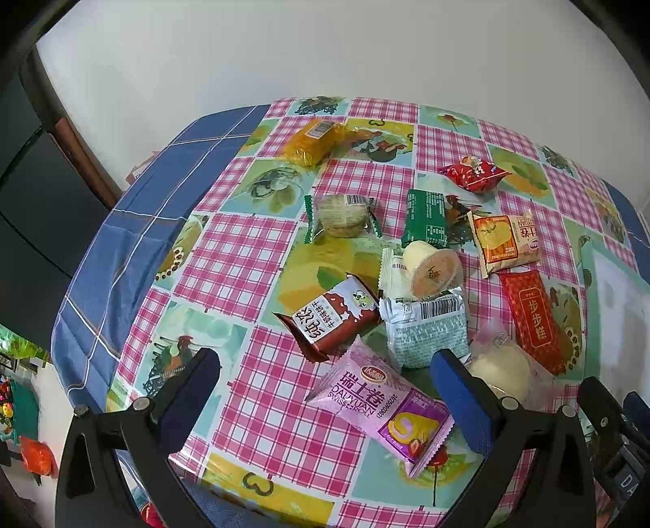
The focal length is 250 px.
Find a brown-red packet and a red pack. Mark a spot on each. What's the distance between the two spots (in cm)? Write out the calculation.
Brown-red packet: at (328, 323), depth ≈ 19.2 cm
Red pack: at (475, 175), depth ≈ 23.5 cm
Difference across the image ≈ 23.3 cm
Depth difference = 23.5 - 19.2 = 4.3 cm
Total distance = √(difference across the image² + depth difference²) = √(23.3² + 4.3²) = 23.7 cm
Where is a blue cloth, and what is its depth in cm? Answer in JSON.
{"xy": [116, 272], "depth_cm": 28.6}
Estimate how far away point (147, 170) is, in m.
0.43
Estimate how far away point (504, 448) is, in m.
0.04
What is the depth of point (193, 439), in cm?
17.0
